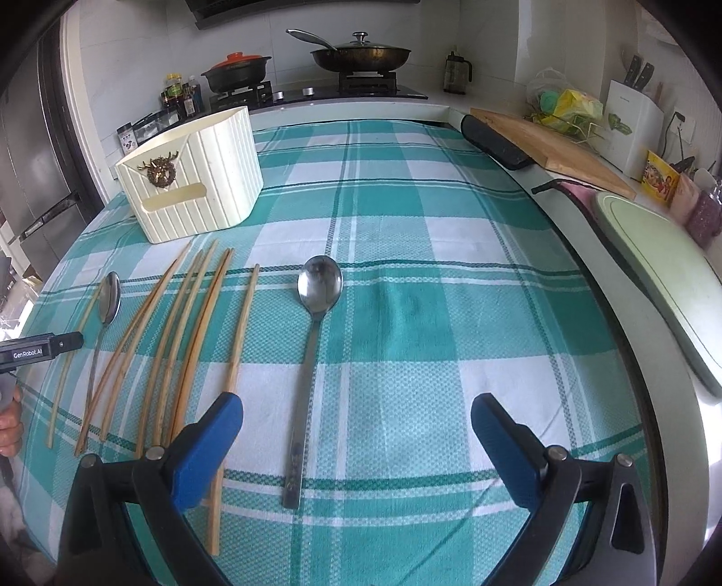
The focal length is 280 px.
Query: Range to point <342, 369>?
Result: roughly 18.0 cm
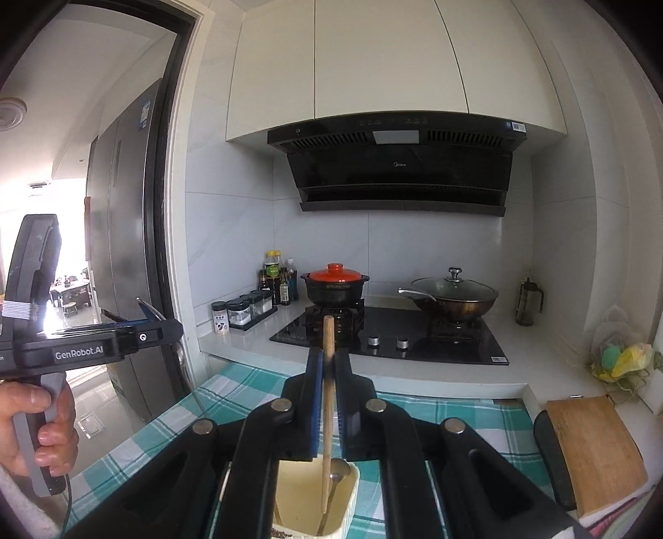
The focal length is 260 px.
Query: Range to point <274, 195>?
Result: roughly 122.9 cm
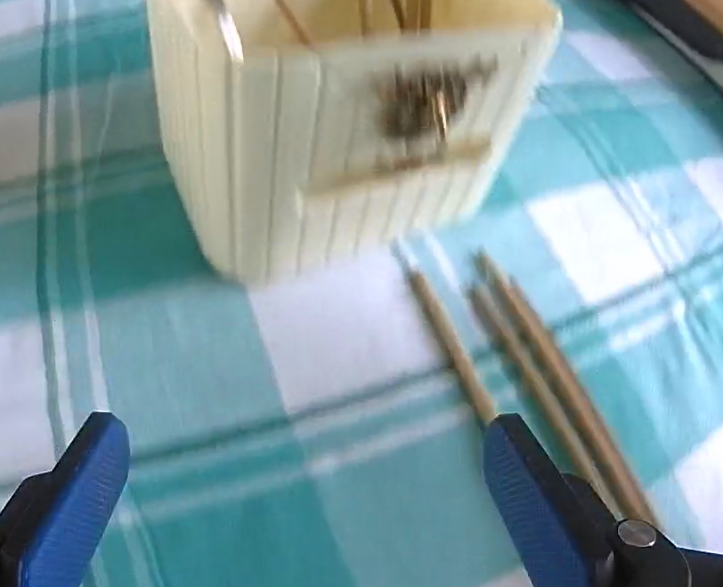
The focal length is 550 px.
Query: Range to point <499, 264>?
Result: roughly 29.0 cm
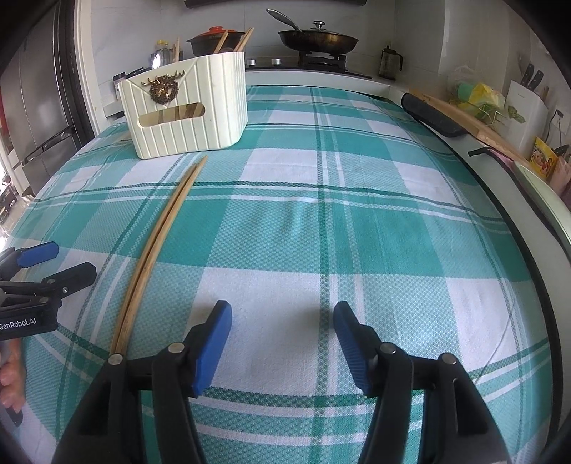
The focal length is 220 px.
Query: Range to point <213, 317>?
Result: roughly 9.8 cm
